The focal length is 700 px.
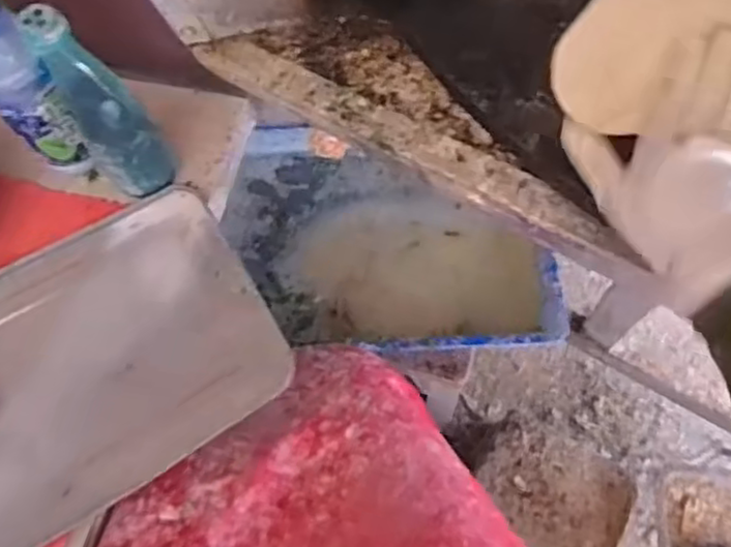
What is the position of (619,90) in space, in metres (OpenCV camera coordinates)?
(0.176, -0.128, 0.473)

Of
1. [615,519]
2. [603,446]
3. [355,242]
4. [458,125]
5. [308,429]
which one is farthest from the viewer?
[603,446]

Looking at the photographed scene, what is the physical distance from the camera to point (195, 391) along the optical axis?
0.588 meters

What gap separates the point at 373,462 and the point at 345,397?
7.5 cm

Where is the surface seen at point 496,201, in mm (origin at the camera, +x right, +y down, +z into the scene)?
(104, -59, 555)

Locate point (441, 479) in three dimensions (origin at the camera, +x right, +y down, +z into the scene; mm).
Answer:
(62, 165, 591)

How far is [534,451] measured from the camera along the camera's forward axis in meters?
1.121

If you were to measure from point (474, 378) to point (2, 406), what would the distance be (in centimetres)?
91.9

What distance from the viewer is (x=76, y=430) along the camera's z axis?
0.582 meters

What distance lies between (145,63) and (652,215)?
6.848 feet

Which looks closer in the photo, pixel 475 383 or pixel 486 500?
pixel 486 500

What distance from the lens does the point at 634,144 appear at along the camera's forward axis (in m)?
0.450

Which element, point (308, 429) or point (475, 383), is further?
point (475, 383)

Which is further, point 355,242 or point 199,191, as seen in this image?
point 355,242

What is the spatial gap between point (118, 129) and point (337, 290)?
412mm

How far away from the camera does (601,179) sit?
44.6 cm

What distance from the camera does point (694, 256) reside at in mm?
398

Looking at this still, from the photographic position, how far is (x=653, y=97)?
1.521 ft

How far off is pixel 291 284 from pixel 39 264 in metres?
0.349

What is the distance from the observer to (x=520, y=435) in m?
1.131

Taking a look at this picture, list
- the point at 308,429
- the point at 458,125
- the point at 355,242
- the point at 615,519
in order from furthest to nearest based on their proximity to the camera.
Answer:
the point at 615,519 → the point at 355,242 → the point at 308,429 → the point at 458,125

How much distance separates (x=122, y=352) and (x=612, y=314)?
739 mm

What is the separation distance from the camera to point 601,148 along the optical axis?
44.9 cm
